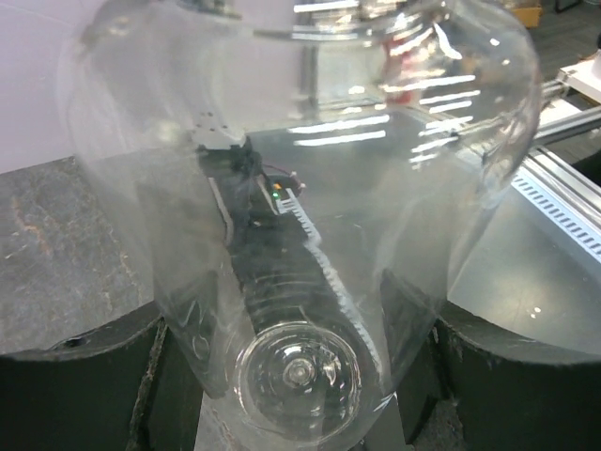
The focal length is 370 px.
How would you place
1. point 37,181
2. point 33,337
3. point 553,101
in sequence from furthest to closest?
point 553,101 → point 37,181 → point 33,337

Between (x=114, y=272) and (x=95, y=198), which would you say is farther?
(x=95, y=198)

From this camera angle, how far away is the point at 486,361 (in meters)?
0.06

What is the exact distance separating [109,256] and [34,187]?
257mm

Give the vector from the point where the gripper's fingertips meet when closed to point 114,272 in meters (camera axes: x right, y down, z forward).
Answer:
(-0.278, 0.048, 0.384)

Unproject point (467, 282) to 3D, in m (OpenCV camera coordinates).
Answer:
(0.217, 0.074, 0.493)

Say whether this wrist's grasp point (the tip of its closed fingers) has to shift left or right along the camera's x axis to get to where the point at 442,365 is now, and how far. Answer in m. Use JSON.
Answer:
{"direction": "right", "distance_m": 0.033}

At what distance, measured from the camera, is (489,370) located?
6.2 cm

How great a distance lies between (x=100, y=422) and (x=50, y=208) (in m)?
0.70

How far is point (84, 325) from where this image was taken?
1.575ft

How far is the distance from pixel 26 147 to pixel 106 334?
0.83 m

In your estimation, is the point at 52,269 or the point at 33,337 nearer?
the point at 33,337

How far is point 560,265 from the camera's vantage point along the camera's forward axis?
0.51 m

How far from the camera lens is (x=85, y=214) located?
61.4 centimetres

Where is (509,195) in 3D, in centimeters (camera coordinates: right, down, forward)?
(33.5, -5.2, 60.1)

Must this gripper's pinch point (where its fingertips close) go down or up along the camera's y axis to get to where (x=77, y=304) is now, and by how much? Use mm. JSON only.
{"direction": "down", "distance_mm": 88}

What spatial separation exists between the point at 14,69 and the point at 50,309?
0.43 meters

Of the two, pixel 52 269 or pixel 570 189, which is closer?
pixel 52 269

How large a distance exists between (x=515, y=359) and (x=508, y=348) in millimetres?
13

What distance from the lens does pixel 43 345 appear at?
46.3 centimetres

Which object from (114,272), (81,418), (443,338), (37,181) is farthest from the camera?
(37,181)

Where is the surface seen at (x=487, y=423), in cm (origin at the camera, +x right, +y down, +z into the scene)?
(3.2, 3.5, 6.5)

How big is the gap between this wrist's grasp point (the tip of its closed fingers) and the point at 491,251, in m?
0.47

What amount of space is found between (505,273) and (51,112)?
830mm

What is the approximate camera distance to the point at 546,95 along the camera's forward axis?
29.36 inches

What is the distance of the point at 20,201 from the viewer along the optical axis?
643 millimetres

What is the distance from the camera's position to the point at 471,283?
1.618 ft
